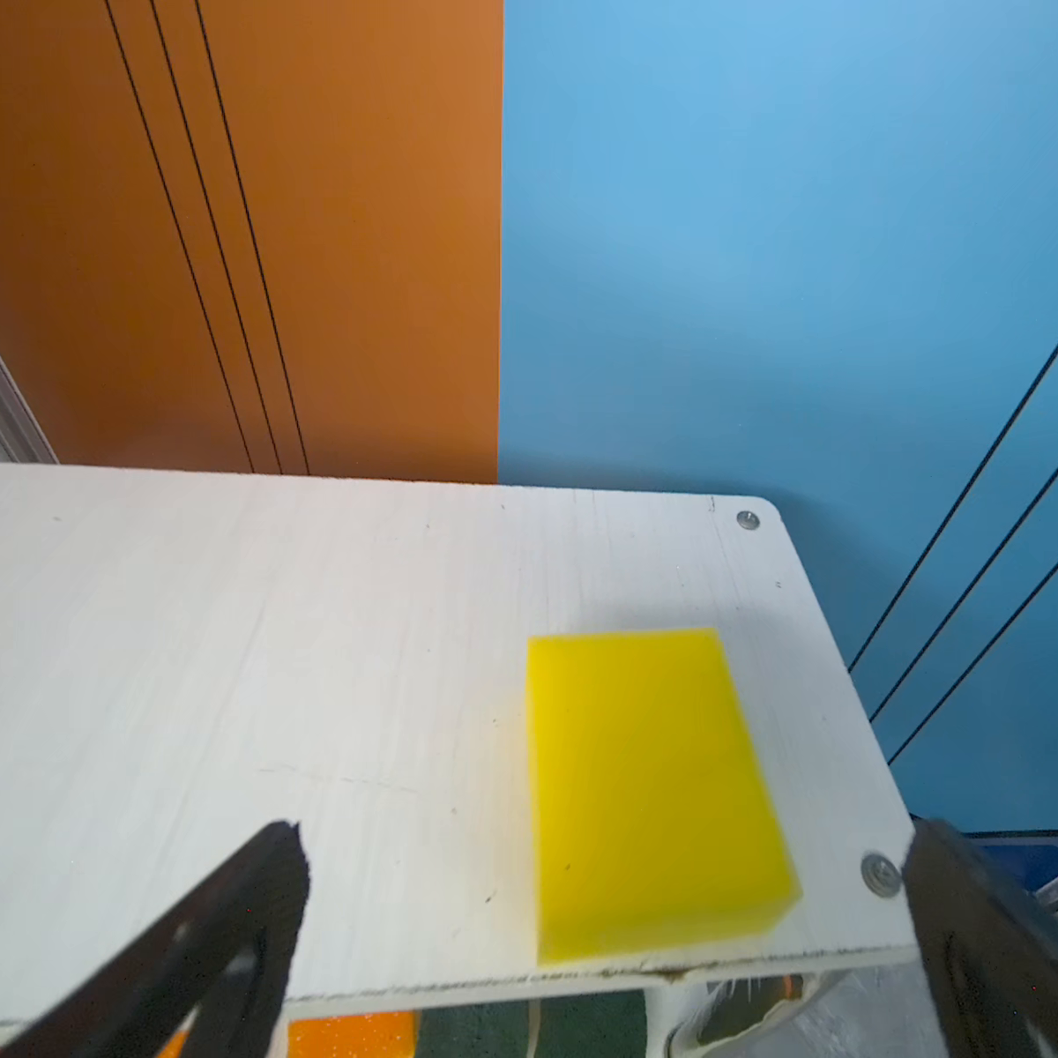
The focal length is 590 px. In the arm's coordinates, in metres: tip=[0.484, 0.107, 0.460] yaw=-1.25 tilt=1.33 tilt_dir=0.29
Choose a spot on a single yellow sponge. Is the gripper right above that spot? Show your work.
Single yellow sponge: pixel (649, 789)
Going straight down, the gripper lands at: (568, 1016)
Offset right in the image ≈ 0.018 m
Offset up in the image ≈ 0.044 m
Image right, in the arm's axes = (cos(yaw), sin(yaw)) = (cos(-1.25), sin(-1.25)) = (0.315, -0.949)
Image up, in the arm's axes = (-sin(yaw), cos(yaw)) = (0.949, 0.315)
Move = offset right × image right + offset up × image up = 0.018 × (0.315, -0.949) + 0.044 × (0.949, 0.315) = (0.047, -0.003) m
Target = tip + move = (0.484, 0.107) + (0.047, -0.003) = (0.531, 0.104) m
Distance to move = √(0.047² + (-0.003)²) = 0.047 m
Lined up (within 0.02 m)? 0.047 ≥ 0.02, so no
